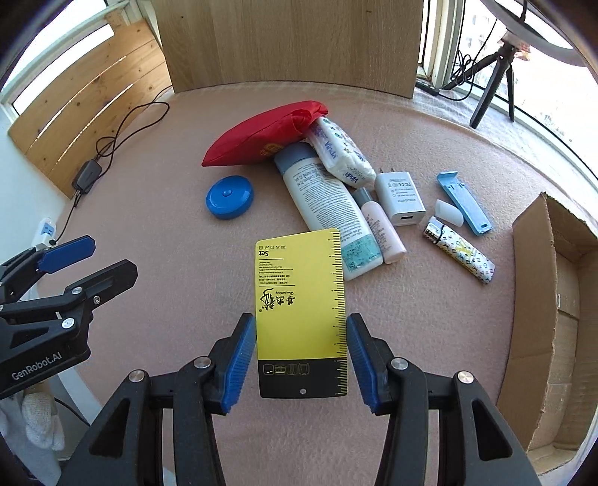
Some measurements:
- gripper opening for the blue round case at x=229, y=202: 4.9cm.
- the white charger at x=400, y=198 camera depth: 18.0cm.
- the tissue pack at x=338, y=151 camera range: 17.2cm.
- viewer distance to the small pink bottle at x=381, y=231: 17.5cm.
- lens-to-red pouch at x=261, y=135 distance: 18.1cm.
